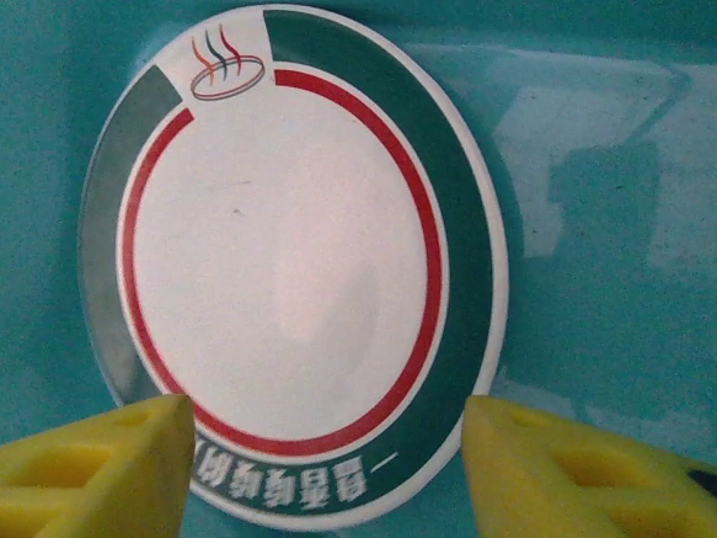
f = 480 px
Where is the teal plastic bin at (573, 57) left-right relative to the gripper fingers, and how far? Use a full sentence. I need to move sideways to line up with the teal plastic bin at (573, 57), and the move is 6.8cm right.
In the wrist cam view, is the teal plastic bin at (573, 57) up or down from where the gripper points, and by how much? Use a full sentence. In the end effector's frame, the teal plastic bin at (573, 57)'s up/down displacement from the approach line is 6.0cm up.
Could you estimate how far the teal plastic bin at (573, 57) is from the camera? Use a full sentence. Seen from the camera, the teal plastic bin at (573, 57) lies at a depth of 13.3cm.
